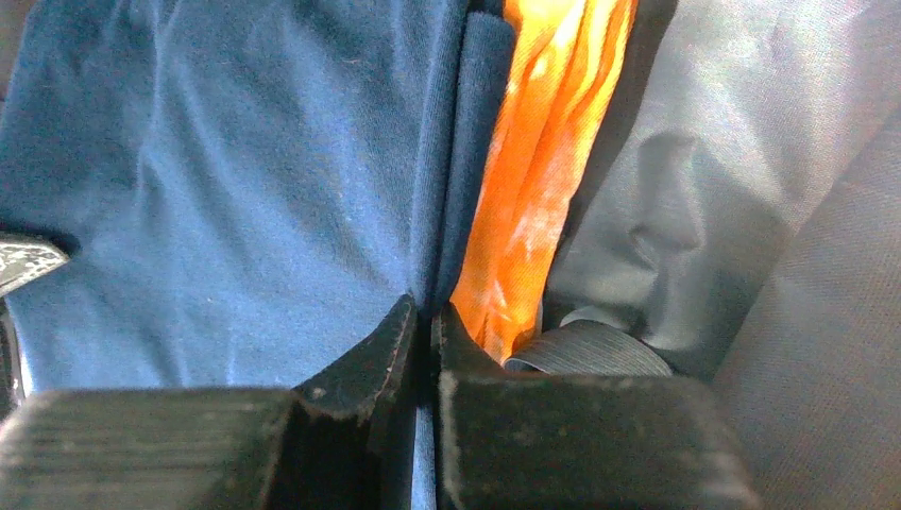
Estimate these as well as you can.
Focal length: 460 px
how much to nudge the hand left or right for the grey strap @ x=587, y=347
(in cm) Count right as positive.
5.0
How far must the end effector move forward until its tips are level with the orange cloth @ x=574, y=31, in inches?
1.8
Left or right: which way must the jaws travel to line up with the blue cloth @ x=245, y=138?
left
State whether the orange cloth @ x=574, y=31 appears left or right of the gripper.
right
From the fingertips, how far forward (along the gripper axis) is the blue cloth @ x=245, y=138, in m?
0.065
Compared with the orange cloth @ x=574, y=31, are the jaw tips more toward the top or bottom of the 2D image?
bottom
